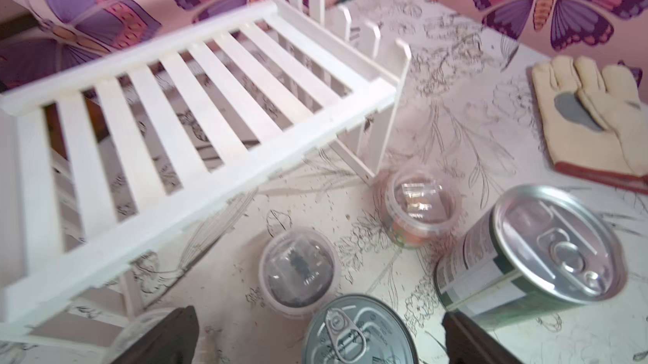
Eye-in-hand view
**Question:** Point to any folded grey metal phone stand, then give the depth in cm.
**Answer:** The camera can't see the folded grey metal phone stand from here.

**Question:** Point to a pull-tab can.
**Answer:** 359,355

